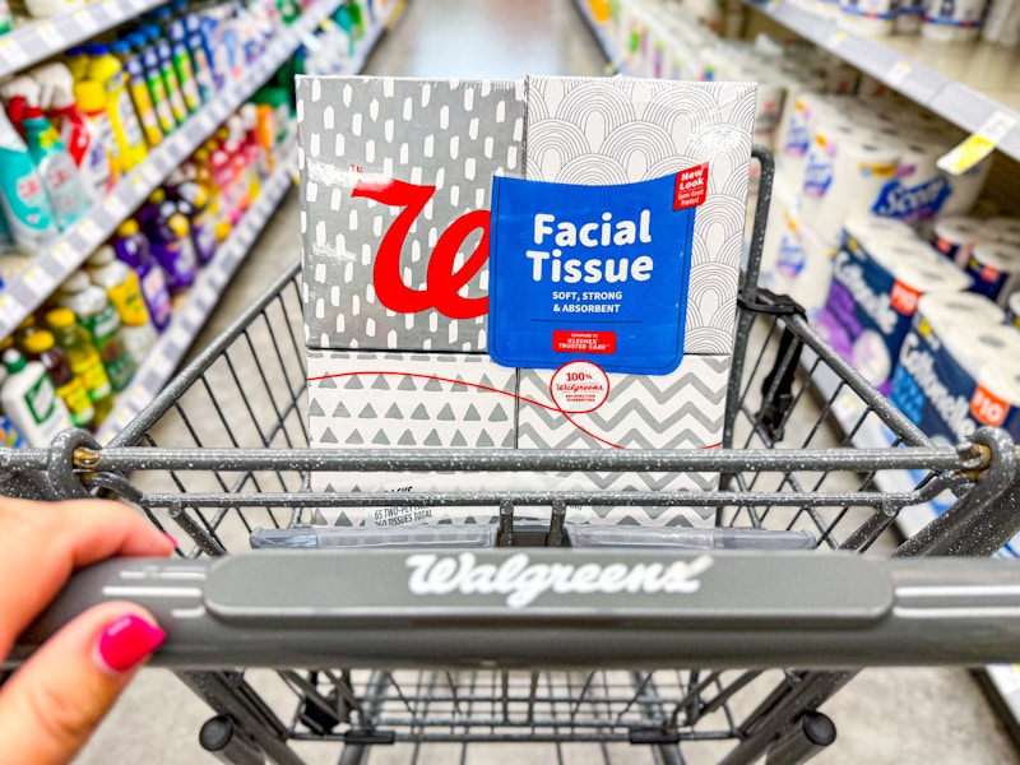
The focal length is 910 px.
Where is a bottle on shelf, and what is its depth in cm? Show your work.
Position in the image: (119, 107)
Endpoints: (98, 46), (137, 163)
Size in pixels = sqrt((137 - 98)**2 + (163 - 46)**2) = 123 px
Actual size ~ 27.0 cm
Distance = focal length * actual size / size in pixels = 910 * 27.0 / 123 = 199.8 cm
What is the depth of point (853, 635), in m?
0.737
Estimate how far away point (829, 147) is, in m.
2.005
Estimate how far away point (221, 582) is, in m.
0.733
